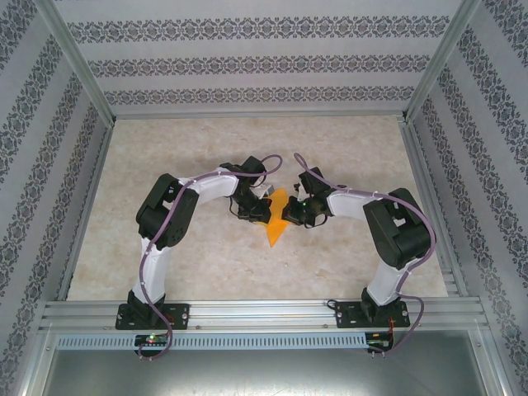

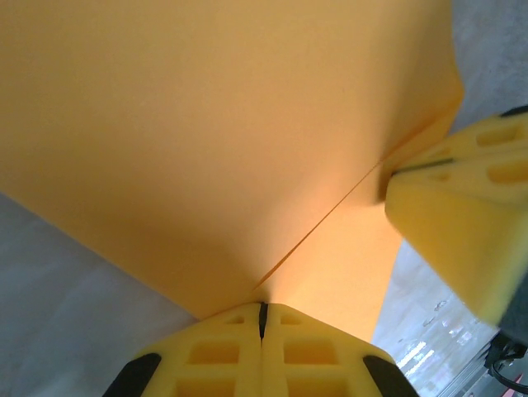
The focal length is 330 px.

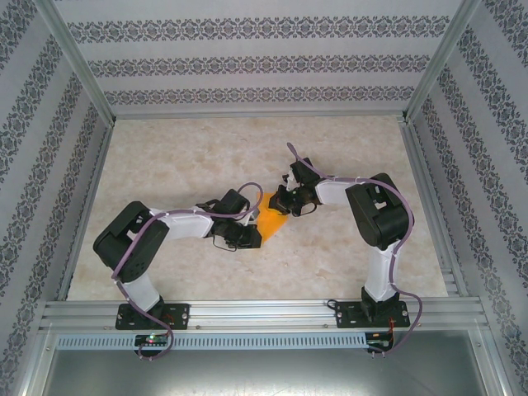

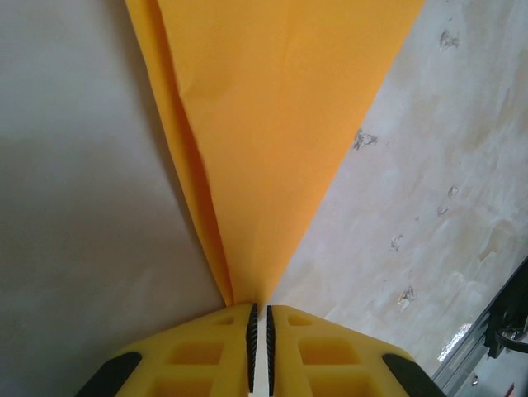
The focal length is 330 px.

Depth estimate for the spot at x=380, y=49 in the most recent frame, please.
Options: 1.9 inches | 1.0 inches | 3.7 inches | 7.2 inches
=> 3.7 inches
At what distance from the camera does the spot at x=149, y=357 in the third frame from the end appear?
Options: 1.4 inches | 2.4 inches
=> 2.4 inches
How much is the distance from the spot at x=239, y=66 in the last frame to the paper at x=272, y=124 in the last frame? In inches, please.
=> 0.6 inches.
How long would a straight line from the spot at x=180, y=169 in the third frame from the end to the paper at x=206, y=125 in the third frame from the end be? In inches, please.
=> 0.4 inches.
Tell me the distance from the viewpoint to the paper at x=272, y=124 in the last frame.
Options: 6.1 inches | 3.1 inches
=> 3.1 inches
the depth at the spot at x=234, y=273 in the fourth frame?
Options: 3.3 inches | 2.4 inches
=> 3.3 inches
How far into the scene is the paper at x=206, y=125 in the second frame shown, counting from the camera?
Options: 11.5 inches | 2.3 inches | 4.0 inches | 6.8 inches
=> 2.3 inches
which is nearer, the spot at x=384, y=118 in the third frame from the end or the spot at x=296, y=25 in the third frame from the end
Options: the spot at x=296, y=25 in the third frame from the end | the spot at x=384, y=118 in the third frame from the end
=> the spot at x=296, y=25 in the third frame from the end
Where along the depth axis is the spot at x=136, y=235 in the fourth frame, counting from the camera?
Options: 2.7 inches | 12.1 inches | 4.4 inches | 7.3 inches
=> 2.7 inches
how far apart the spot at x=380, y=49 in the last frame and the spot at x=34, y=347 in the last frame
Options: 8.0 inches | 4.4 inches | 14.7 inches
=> 4.4 inches
